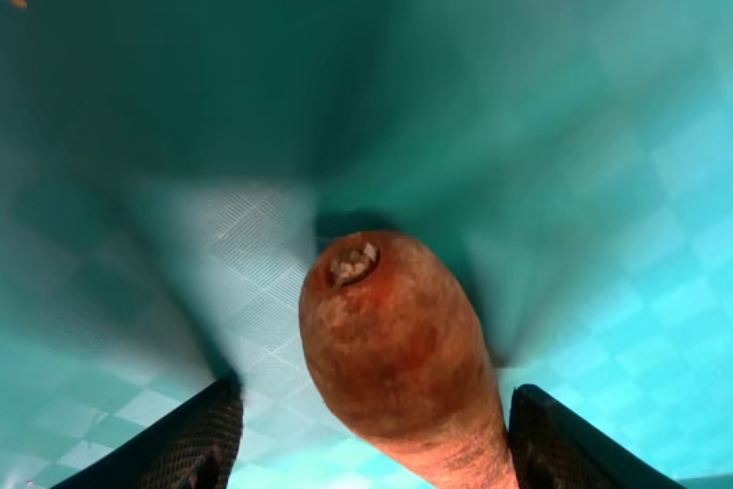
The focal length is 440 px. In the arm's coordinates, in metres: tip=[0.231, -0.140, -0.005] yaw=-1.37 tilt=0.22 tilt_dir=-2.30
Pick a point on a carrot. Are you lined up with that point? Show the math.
Carrot: pixel (397, 359)
Going straight down, the gripper lands at: (371, 401)
Gap right in the image ≈ 0.002 m
Gap up in the image ≈ 0.031 m
Image right, in the arm's axes = (cos(yaw), sin(yaw)) = (cos(-1.37), sin(-1.37)) = (0.199, -0.980)
Image up, in the arm's axes = (-sin(yaw), cos(yaw)) = (0.980, 0.199)
Move = gap right · image right + gap up · image up = 0.002 · (0.199, -0.980) + 0.031 · (0.980, 0.199) = (0.031, 0.004) m
New position = tip + move = (0.231, -0.140) + (0.031, 0.004) = (0.262, -0.136) m
Distance to move = √(0.031² + 0.004²) = 0.031 m
Lined up (within 0.02 m)? 0.031 ≥ 0.02, so no
